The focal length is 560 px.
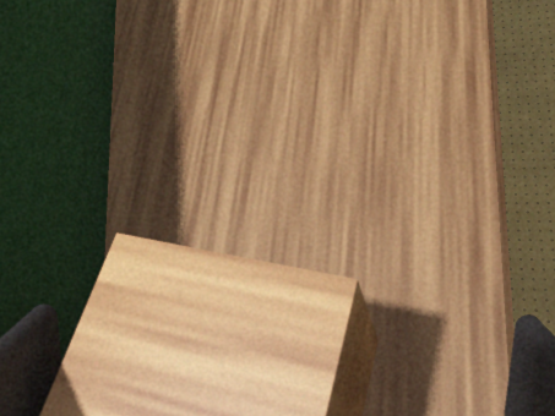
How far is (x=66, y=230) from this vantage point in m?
0.14

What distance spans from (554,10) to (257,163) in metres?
0.90

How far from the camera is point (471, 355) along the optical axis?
0.12 metres

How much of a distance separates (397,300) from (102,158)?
0.10m

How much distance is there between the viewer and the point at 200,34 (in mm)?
188

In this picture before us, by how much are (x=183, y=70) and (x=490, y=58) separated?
94 millimetres

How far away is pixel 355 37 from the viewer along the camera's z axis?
0.564 feet

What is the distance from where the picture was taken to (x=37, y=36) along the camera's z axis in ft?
0.48

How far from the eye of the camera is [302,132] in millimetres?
161

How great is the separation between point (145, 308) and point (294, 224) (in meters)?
0.06

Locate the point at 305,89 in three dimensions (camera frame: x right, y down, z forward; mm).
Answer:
(8, -35, 168)

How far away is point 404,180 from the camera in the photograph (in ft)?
0.48

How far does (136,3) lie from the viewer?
0.20 metres

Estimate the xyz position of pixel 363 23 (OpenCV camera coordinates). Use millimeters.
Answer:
(27, -57, 174)
